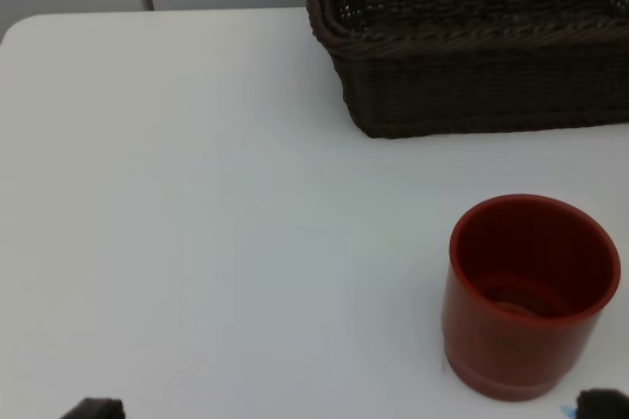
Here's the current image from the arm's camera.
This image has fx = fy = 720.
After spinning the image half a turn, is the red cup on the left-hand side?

Yes.

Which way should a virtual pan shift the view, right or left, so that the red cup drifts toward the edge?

Left.

